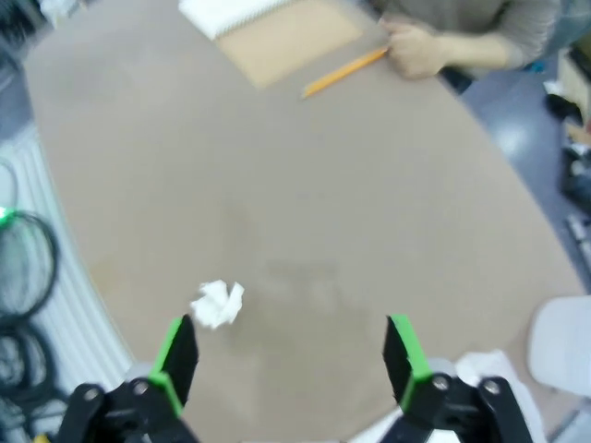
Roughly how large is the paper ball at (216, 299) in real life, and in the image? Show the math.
Physical size ≈ 5.8 cm
Opposite edges: (212, 329), (220, 280)
Apparent size = √((220 − 212)² + (329 − 280)²) = 50 px
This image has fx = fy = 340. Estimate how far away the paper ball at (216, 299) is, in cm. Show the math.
Distance = focal length × physical size ÷ apparent size = 340 × 5.8 ÷ 50 = 39.4 cm
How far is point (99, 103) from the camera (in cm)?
44.7
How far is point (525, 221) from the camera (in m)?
0.419
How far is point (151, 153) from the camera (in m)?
0.429
